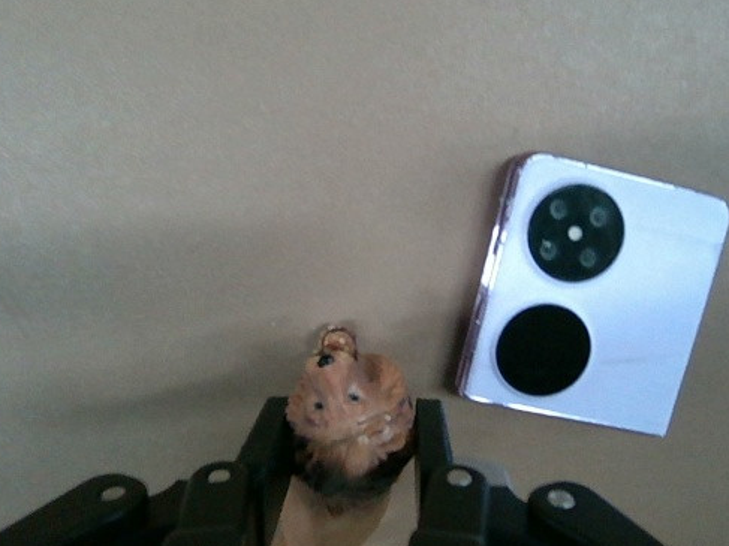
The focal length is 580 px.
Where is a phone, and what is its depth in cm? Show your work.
Pixel: (602, 259)
Edge pixels: (562, 416), (624, 174)
Span in the image = sqrt((624 - 562)^2 + (416 - 174)^2) = 250 px
True span ≈ 8.2 cm
Depth = focal length * true span / span in the image = 580 * 8.2 / 250 = 19.0 cm
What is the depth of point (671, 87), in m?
0.196
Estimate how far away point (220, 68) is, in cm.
18.7
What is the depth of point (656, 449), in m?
0.213
